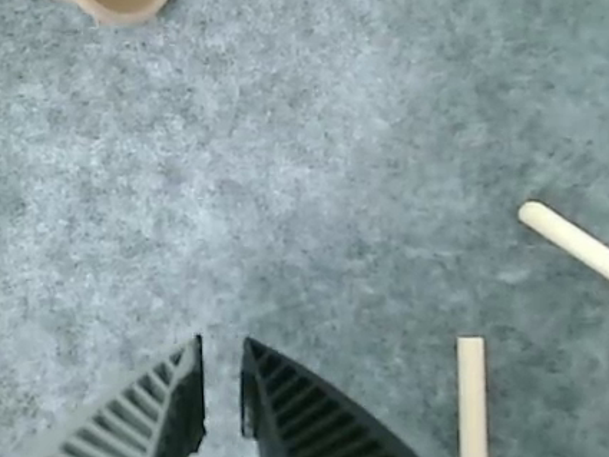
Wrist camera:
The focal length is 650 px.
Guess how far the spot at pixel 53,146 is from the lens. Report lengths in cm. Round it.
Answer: Depth: 16 centimeters.
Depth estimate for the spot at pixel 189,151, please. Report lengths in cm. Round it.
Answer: Maybe 16 centimeters.
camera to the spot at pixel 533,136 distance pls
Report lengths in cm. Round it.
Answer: 15 centimeters from the camera.
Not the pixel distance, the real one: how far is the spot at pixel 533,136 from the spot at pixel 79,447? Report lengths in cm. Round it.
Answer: 12 centimeters
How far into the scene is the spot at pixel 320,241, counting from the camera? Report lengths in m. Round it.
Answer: Depth: 0.15 meters.
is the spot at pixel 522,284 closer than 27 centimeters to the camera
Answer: Yes.
